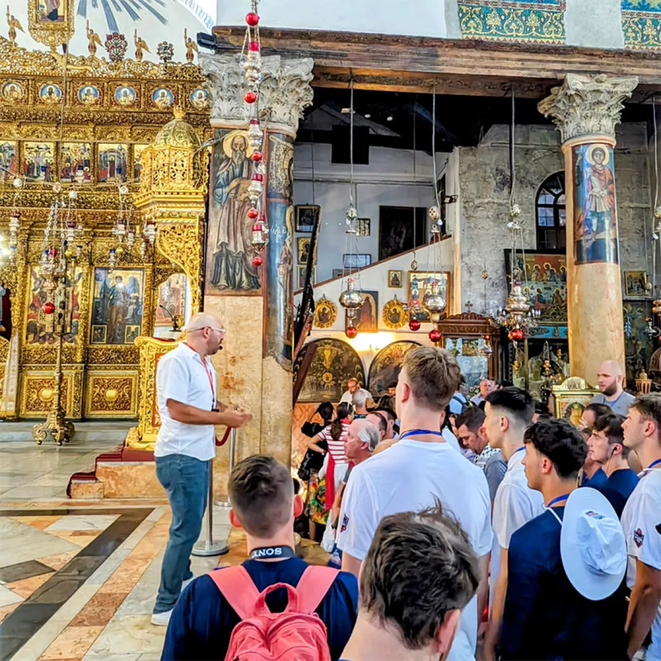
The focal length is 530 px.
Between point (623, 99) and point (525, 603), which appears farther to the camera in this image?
point (623, 99)

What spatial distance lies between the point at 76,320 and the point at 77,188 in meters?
3.51

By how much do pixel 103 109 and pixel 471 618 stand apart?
15404 millimetres

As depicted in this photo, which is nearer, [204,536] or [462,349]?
[204,536]

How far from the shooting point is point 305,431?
6199 millimetres

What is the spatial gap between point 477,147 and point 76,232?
1132 cm

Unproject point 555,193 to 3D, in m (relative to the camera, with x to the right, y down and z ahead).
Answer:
(6.53, -3.99, 15.36)

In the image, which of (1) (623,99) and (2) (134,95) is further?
(2) (134,95)

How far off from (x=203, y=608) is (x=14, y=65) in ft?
53.6

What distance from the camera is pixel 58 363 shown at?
40.3 ft

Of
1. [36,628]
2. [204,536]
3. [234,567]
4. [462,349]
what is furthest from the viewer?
[462,349]

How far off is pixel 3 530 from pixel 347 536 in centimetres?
536

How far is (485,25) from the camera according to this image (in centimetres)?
906

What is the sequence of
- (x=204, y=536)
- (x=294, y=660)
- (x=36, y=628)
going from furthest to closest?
(x=204, y=536) > (x=36, y=628) > (x=294, y=660)

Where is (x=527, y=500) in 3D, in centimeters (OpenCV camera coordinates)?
(89, 77, 239)

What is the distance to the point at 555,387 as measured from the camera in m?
8.54

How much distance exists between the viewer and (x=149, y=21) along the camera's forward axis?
20.3 meters

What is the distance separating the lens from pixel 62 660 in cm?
304

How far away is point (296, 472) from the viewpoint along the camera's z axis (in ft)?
29.1

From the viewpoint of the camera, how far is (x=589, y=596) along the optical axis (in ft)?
6.34

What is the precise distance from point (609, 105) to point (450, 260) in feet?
22.4

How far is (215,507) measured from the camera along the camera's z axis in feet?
23.2

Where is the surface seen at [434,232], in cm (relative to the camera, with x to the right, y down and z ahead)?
(298, -280, 1515)
